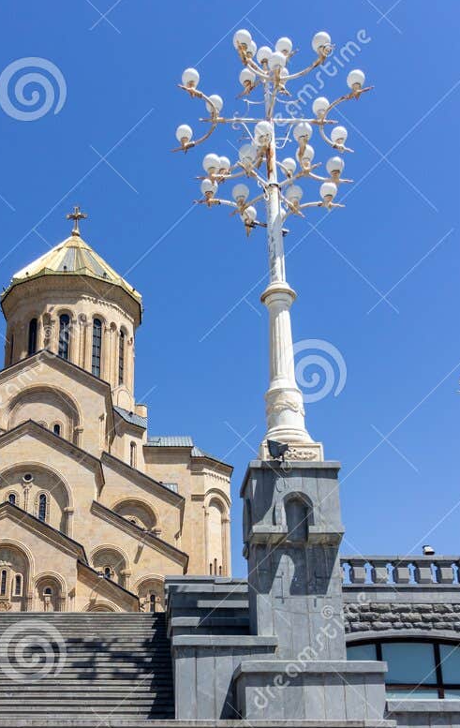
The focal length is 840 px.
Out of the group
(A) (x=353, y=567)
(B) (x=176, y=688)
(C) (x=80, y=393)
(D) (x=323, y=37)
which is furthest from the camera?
(C) (x=80, y=393)

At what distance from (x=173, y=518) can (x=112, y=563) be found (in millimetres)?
5413

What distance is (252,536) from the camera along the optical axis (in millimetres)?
10548

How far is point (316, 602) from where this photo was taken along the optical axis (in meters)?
10.4

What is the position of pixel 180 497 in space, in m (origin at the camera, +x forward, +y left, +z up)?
(35.99, 2.14, -5.73)

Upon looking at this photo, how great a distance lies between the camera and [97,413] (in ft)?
119

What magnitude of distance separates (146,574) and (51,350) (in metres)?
14.3

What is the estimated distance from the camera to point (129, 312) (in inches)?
1728

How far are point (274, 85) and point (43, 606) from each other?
18.1 metres

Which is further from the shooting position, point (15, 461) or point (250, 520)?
point (15, 461)

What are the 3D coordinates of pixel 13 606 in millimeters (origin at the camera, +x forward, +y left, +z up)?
(25694, 6928, -7686)

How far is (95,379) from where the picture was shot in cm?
3653

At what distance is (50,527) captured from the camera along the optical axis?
28.2 m

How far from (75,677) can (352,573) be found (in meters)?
8.55

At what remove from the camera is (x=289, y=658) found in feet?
32.9

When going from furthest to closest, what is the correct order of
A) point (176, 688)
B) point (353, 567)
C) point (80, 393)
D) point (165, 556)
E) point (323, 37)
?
point (80, 393) → point (165, 556) → point (353, 567) → point (323, 37) → point (176, 688)

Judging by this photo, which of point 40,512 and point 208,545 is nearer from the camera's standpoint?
point 40,512

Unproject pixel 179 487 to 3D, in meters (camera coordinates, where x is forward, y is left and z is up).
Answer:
(42.37, 2.57, -6.27)

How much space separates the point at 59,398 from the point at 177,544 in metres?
8.08

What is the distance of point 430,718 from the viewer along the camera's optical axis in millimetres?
8584

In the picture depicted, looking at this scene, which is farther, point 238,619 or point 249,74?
point 249,74

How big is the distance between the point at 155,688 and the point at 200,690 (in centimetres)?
140

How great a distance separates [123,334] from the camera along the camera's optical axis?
4310 cm
